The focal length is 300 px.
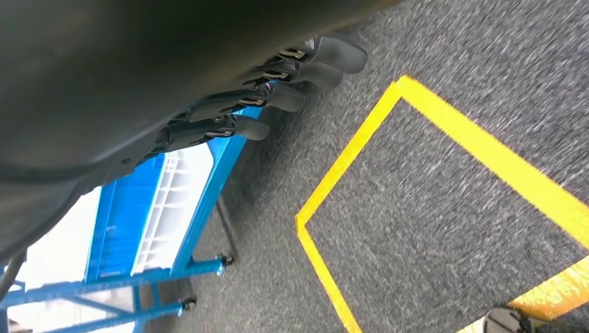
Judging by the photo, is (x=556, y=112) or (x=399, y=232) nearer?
(x=556, y=112)

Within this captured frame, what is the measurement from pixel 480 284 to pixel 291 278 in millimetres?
489

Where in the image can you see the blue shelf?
(215, 185)

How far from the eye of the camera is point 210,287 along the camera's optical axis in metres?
1.191

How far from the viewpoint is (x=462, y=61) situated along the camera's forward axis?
21.22 inches

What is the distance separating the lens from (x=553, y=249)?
1.411 feet

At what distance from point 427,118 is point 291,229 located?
0.472m

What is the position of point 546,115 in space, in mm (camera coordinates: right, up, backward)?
(379, 73, -445)

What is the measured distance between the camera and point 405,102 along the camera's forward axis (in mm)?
617

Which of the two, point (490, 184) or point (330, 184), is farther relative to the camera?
point (330, 184)

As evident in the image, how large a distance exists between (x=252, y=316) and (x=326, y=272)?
0.383 metres

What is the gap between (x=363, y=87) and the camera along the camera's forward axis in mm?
697

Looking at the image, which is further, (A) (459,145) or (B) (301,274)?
(B) (301,274)

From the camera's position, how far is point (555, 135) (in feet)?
1.430

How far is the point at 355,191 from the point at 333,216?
0.093 metres

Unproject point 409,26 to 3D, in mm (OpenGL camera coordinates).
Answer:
(240, 288, -621)

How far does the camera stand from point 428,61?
23.04 inches

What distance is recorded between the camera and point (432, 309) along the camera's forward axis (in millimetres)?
553
